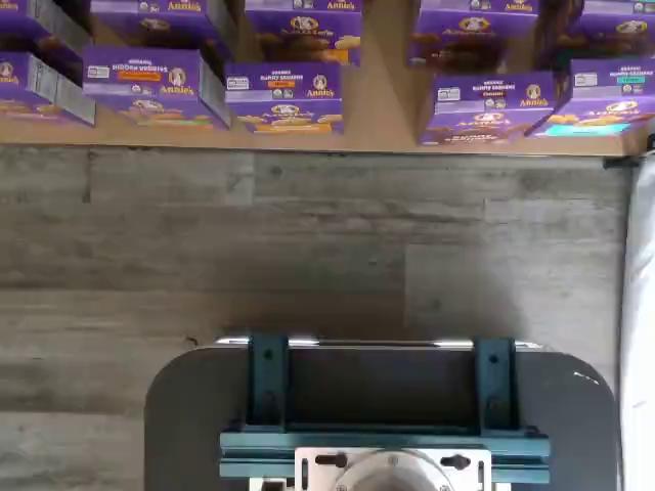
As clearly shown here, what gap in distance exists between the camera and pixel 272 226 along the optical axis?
99.0cm

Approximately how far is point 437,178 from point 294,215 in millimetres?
236

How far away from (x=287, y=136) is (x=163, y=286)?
31.8 cm

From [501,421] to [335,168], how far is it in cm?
49.3

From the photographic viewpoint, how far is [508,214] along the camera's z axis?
97.7cm

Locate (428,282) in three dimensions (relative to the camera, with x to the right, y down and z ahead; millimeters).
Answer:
(147, 42, 983)

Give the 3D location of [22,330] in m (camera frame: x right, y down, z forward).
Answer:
(-0.508, 0.120, 1.004)

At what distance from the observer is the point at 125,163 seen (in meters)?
0.996

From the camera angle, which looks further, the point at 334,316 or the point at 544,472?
the point at 334,316

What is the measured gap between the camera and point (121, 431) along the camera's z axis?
1.001 meters

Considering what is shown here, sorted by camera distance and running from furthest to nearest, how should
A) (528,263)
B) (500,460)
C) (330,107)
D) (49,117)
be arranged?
1. (528,263)
2. (49,117)
3. (330,107)
4. (500,460)

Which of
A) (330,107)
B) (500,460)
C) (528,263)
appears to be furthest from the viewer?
(528,263)

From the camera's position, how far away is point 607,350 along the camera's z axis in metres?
0.975

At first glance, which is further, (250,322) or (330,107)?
(250,322)

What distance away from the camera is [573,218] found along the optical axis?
97.3 cm

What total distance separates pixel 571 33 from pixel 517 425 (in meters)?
0.448

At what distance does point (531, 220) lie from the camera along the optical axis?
3.201ft

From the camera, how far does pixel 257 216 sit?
0.991m

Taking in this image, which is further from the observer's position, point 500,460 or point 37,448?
point 37,448

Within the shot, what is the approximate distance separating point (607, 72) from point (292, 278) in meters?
0.533

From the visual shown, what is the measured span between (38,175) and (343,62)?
20.84 inches

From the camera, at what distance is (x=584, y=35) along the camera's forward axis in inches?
28.47

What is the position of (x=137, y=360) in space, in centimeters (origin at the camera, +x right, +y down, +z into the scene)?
(-32.0, 16.7, 99.8)
